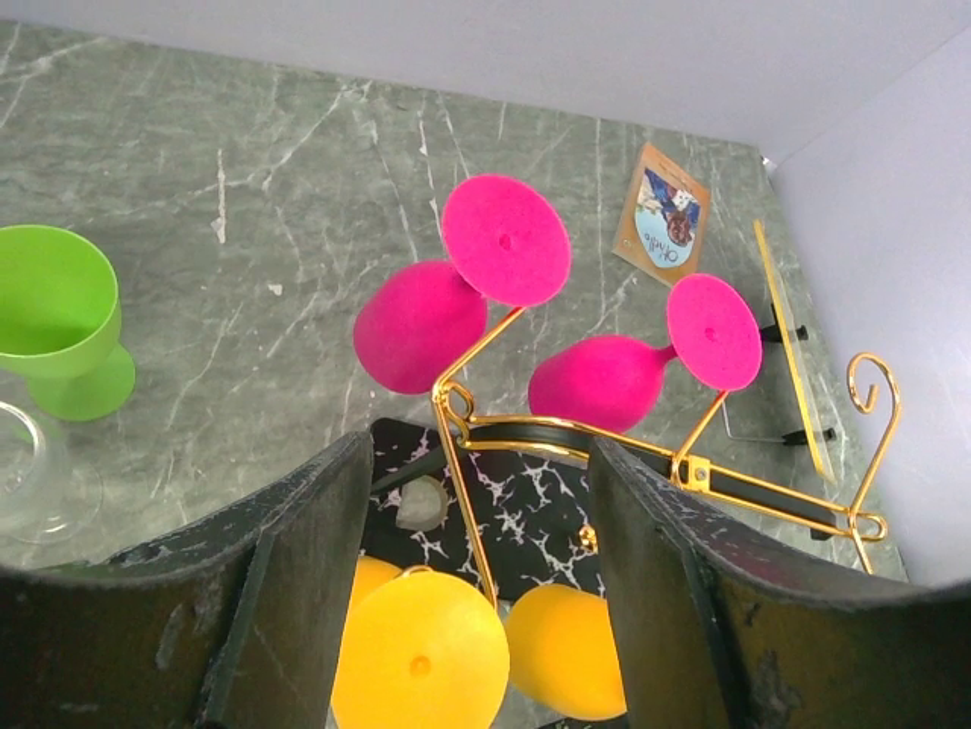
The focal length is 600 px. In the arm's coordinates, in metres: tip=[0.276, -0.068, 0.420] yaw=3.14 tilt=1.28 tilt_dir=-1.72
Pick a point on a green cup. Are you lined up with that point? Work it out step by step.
Green cup: at (58, 284)
Going straight down, the gripper lands at: (289, 554)
Offset right in the image: about -0.176 m
Offset up in the image: about 0.151 m
Image right, in the arm's axes = (cos(yaw), sin(yaw)) = (cos(3.14), sin(3.14)) = (-1.000, 0.002)
Image up, in the arm's axes = (-sin(yaw), cos(yaw)) = (-0.002, -1.000)
Move = offset right * image right + offset up * image up = -0.176 * (-1.000, 0.002) + 0.151 * (-0.002, -1.000) = (0.176, -0.151) m
New position = tip + move = (0.276, -0.068) + (0.176, -0.151) = (0.452, -0.219) m
Length of the move = sqrt(0.176^2 + (-0.151)^2) = 0.232 m
Lined up (within 0.02 m)? 0.232 >= 0.02, so no
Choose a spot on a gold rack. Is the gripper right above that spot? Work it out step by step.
Gold rack: at (452, 421)
Going straight down, the gripper lands at: (289, 554)
Offset right in the image: about 0.040 m
Offset up in the image: about 0.046 m
Image right, in the arm's axes = (cos(yaw), sin(yaw)) = (cos(3.14), sin(3.14)) = (-1.000, 0.002)
Image up, in the arm's axes = (-sin(yaw), cos(yaw)) = (-0.002, -1.000)
Move = offset right * image right + offset up * image up = 0.040 * (-1.000, 0.002) + 0.046 * (-0.002, -1.000) = (-0.040, -0.046) m
New position = tip + move = (0.276, -0.068) + (-0.040, -0.046) = (0.236, -0.114) m
Length of the move = sqrt((-0.040)^2 + (-0.046)^2) = 0.061 m
Lined up (within 0.02 m)? 0.061 >= 0.02, so no
